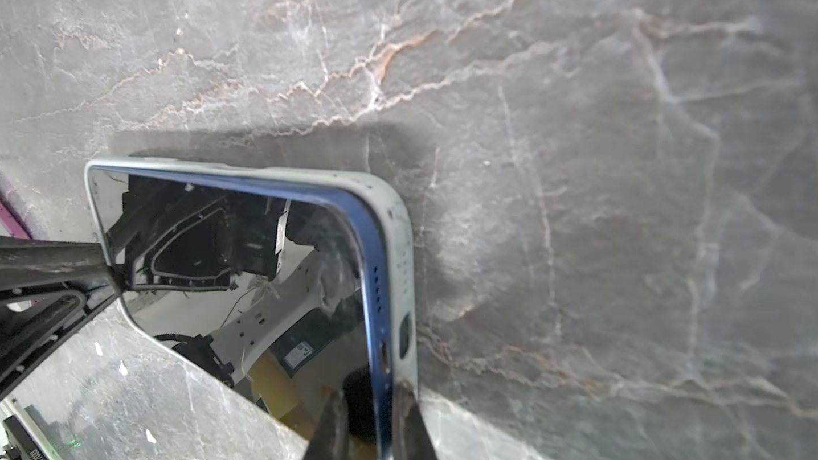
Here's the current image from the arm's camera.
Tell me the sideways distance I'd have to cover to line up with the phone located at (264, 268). Left by 2.8cm
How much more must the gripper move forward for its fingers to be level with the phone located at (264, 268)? 2.9cm
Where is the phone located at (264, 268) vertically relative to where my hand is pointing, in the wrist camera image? Up by 2.0cm
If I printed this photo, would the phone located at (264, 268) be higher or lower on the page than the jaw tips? Higher
